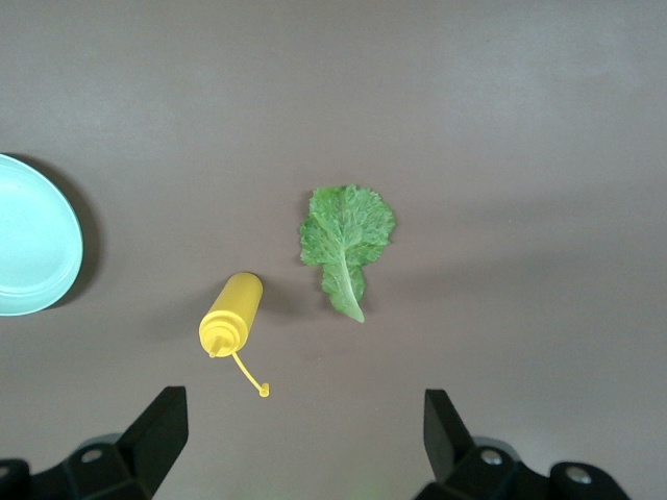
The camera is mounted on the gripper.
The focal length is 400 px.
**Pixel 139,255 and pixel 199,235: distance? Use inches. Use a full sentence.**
In the real scene, pixel 139,255 and pixel 199,235 are separated by 3.3 inches, point to point.

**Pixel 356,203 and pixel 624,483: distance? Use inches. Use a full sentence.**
In the real scene, pixel 356,203 and pixel 624,483 are separated by 25.3 inches, point to point.

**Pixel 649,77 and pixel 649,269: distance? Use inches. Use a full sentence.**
In the real scene, pixel 649,77 and pixel 649,269 are separated by 10.0 inches, point to point.

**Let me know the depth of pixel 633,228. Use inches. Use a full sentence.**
In this image, the depth of pixel 633,228 is roughly 21.3 inches.

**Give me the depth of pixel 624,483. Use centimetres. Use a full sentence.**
The z-distance from the camera to pixel 624,483 is 65.2 centimetres.

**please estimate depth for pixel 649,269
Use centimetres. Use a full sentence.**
The depth of pixel 649,269 is 55.7 centimetres.

